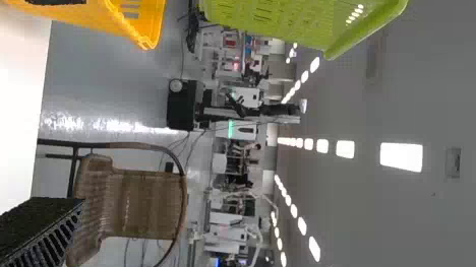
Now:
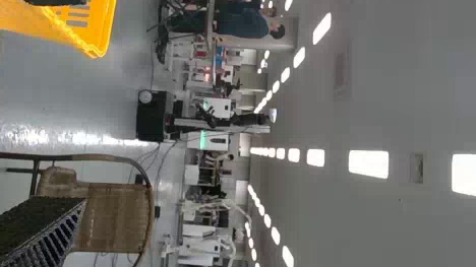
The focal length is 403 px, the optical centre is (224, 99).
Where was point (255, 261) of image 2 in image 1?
[281, 250]
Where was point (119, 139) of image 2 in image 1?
[150, 127]
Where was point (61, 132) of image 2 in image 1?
[96, 120]
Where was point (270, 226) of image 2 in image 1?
[296, 217]
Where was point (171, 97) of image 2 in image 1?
[201, 86]
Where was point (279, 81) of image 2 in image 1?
[308, 71]
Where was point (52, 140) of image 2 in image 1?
[87, 127]
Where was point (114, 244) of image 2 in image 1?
[148, 230]
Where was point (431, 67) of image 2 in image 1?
[471, 58]
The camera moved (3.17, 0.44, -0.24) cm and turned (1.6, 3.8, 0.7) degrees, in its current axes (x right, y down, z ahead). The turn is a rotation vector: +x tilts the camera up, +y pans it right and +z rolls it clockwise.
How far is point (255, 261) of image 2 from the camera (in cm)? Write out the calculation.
In image 1: (281, 250)
Lens distortion: small
Corrected for the turn = (281, 250) rotated by (-1.6, -3.8, -0.7) degrees = (256, 261)
Disparity in x = 256 - 255 = 1 px, too small to triangulate
Depth ≈ 857.4 cm
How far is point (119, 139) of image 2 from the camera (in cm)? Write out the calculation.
In image 1: (150, 127)
Lens distortion: small
Corrected for the turn = (150, 127) rotated by (-1.6, -3.8, -0.7) degrees = (122, 140)
Disparity in x = 122 - 119 = 3 px, too small to triangulate
Depth ≈ 394.1 cm
